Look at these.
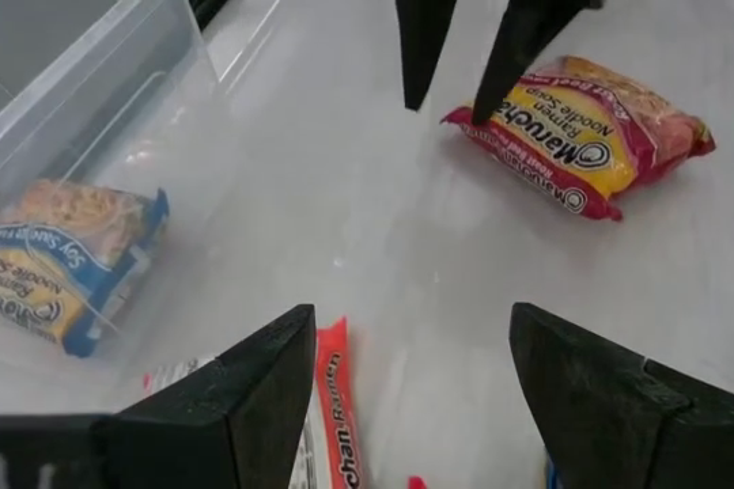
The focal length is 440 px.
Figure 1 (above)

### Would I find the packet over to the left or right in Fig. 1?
right

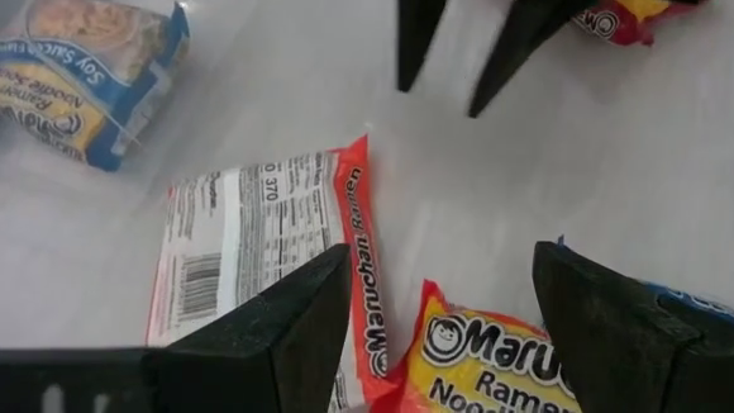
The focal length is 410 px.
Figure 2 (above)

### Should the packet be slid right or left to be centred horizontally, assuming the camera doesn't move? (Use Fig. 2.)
right

